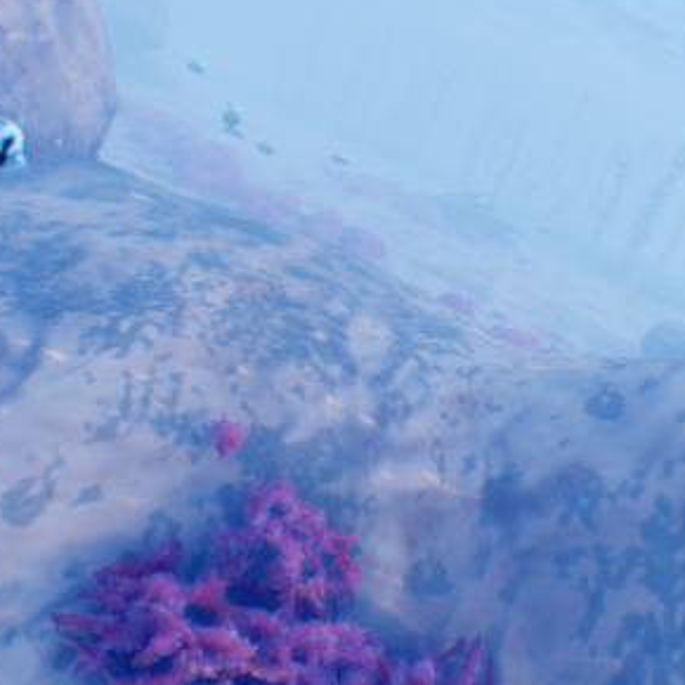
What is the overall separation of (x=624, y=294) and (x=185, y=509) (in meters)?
30.6

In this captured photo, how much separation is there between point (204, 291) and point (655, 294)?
29.8 meters

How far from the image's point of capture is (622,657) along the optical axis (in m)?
6.41

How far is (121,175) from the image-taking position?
1262 cm

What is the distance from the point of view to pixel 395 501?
7571 millimetres

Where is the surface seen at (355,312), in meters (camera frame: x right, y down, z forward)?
(0.25, -0.41, 10.20)

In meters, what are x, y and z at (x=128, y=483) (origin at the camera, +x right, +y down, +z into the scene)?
(-1.77, 1.20, 6.96)

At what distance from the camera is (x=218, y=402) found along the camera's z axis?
7.69 meters

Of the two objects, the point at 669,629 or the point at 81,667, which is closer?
the point at 81,667

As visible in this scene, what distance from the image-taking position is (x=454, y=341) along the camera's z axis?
10.1 metres

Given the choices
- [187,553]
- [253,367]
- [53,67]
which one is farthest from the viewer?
[53,67]

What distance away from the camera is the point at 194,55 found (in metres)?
65.4

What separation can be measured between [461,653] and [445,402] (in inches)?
115

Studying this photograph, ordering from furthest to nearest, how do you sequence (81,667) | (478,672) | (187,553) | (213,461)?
(213,461) → (187,553) → (478,672) → (81,667)

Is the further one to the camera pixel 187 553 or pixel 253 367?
pixel 253 367

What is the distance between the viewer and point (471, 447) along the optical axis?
797 centimetres

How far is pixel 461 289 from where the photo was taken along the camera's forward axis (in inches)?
870

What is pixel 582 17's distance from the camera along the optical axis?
44.5 metres

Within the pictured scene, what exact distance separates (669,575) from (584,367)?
9.69ft

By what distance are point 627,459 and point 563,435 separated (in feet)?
2.41

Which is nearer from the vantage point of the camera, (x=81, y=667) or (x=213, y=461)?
(x=81, y=667)

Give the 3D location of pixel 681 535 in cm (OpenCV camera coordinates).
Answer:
(319, 180, 673)

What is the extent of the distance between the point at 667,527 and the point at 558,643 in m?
1.47
